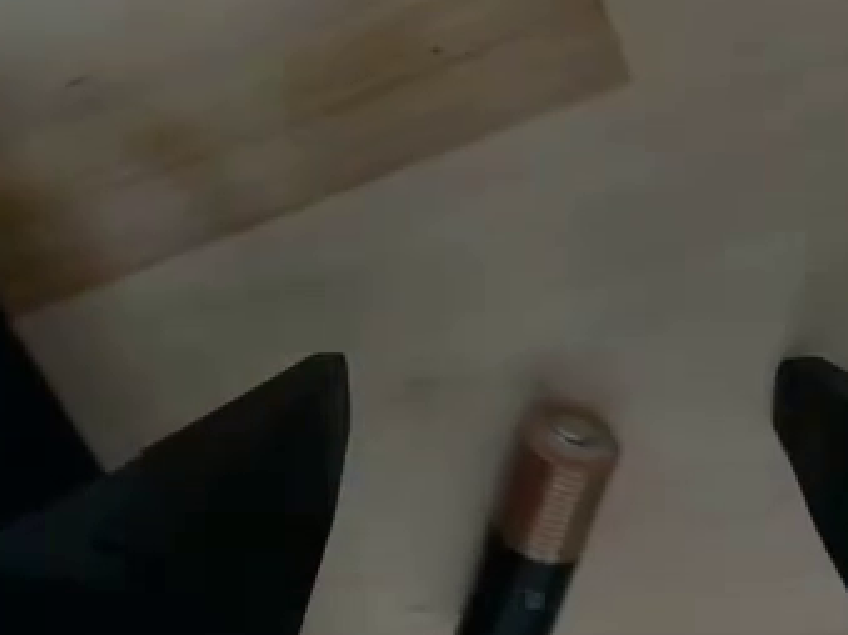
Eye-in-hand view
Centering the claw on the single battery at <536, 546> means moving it 0.1 inches left and 1.0 inches down.
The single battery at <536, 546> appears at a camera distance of 4.6 inches.
